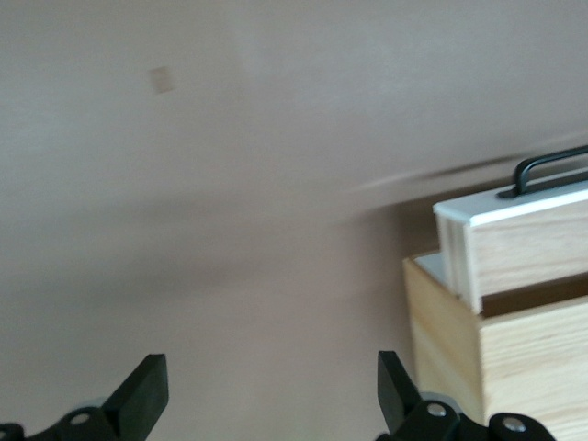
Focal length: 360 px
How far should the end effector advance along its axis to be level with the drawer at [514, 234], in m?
Approx. 0.237 metres.
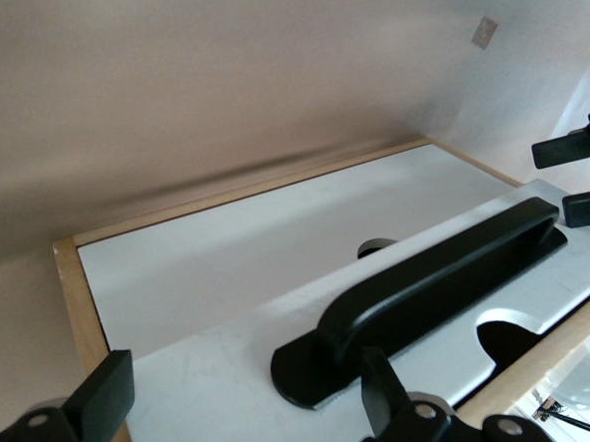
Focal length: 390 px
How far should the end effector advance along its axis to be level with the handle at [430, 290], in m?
Approx. 0.034 metres.
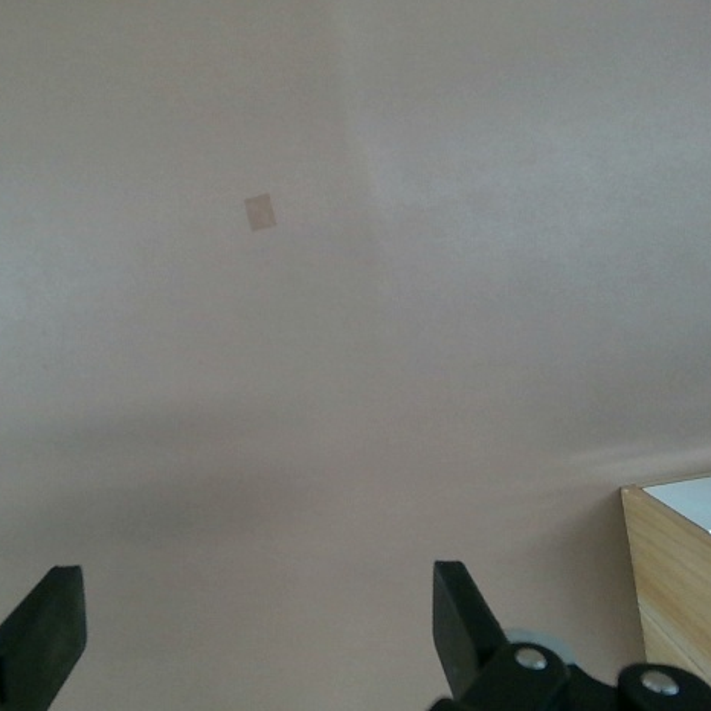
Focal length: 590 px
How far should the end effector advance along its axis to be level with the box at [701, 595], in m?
Approx. 0.254 metres.
